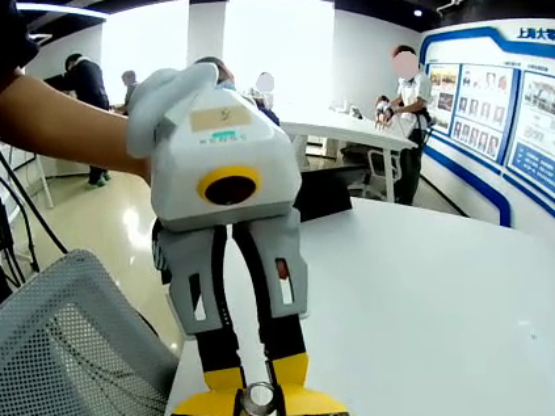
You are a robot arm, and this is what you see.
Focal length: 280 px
Input: Compared to the point at [230, 201], how much farther from the lens is the point at [177, 34], in inches? Leave out the unit.
Output: 140.8
Input: I need to know which of the point at [356, 114] and the point at [466, 239] is farther from the camera.
Output: point at [356, 114]
Input: Give me the direct distance from the point at [177, 34] to the point at [230, 201]. (Unit: inches) Leave out the unit.
Output: 191.6
Input: For the point at [482, 197] and the point at [348, 391], whose distance to the camera is larger?
Output: point at [482, 197]
Input: Distance of the point at [356, 114] relative to the point at [466, 239], in inches? Leave out the unit.
Output: 114.0
